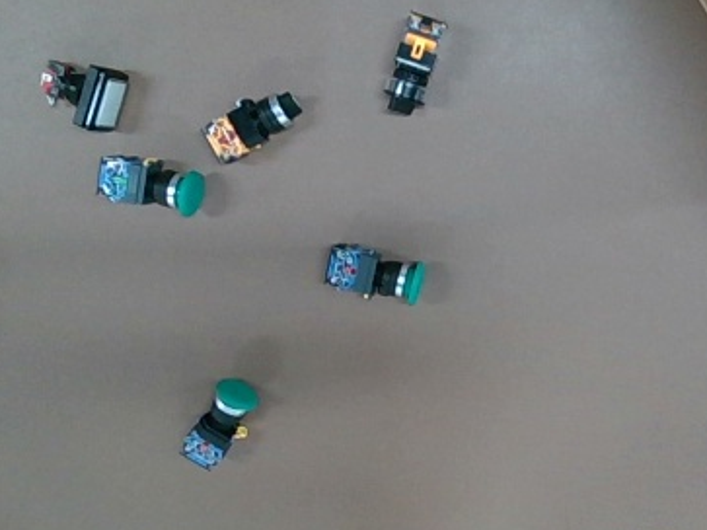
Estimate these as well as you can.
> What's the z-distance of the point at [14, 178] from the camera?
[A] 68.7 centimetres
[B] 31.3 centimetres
A
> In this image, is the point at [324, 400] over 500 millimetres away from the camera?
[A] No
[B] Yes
B
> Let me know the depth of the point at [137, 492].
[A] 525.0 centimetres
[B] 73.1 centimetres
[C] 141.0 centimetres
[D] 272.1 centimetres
B
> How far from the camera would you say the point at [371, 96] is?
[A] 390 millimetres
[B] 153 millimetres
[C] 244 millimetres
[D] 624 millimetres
D
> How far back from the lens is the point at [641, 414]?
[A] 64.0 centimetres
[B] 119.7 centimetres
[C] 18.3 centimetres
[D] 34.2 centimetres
A
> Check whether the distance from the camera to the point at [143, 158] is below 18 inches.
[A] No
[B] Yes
A
